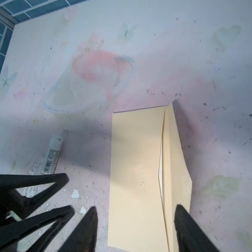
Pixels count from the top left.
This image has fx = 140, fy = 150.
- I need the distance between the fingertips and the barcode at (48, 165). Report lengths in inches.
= 11.2
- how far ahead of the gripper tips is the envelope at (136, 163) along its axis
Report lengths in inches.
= 5.5
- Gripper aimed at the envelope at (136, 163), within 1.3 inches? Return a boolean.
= false
